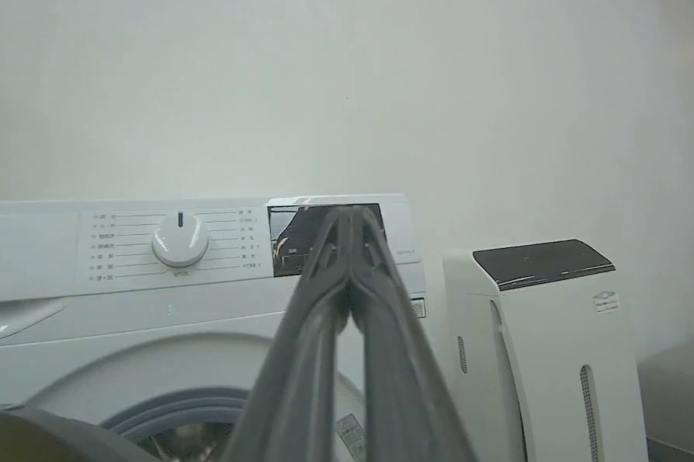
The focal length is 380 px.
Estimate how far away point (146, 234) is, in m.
0.41
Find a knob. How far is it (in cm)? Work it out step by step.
Pixel: (179, 240)
Edges: (162, 262), (199, 219)
Apparent size = sqrt((199 - 162)^2 + (262 - 219)^2) = 57 px
Real size ≈ 5.7 cm
Distance from the camera = focal length * real size / apparent size = 380 * 5.7 / 57 = 38.0 cm
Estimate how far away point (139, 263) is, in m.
0.40
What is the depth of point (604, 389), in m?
0.77
